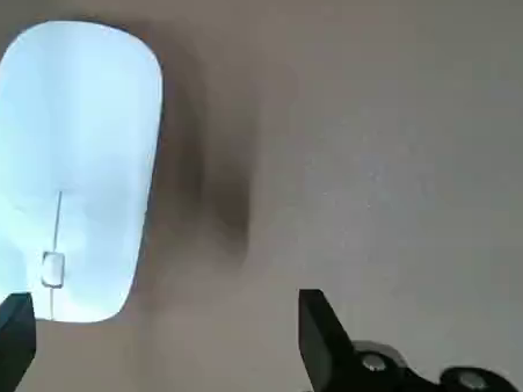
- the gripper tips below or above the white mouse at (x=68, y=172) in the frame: below
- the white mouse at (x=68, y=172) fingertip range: 5 centimetres
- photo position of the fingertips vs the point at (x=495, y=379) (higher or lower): higher
